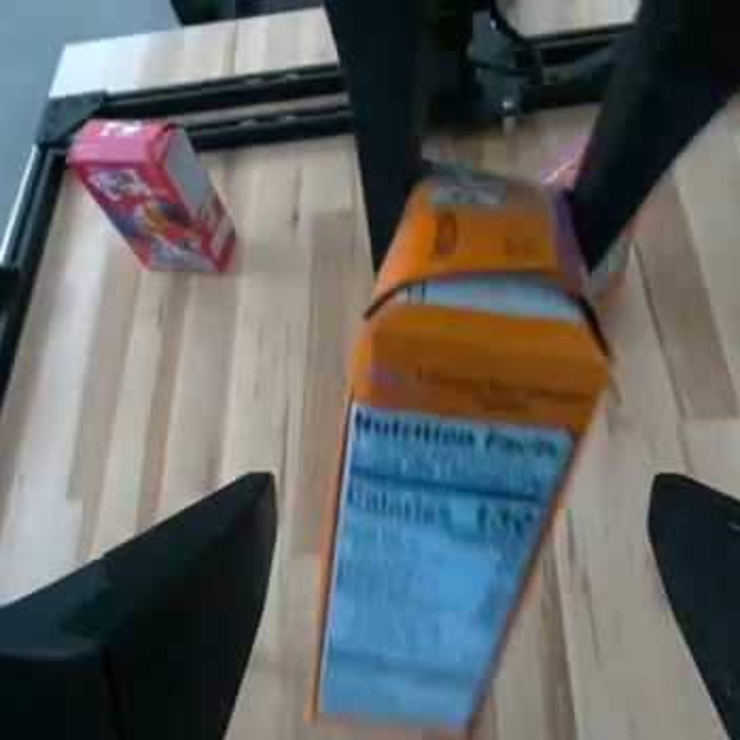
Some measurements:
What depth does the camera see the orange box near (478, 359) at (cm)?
10.2
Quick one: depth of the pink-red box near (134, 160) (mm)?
464
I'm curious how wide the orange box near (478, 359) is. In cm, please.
3.8
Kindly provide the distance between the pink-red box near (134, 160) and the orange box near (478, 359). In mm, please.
439
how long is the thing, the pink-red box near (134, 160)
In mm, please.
136
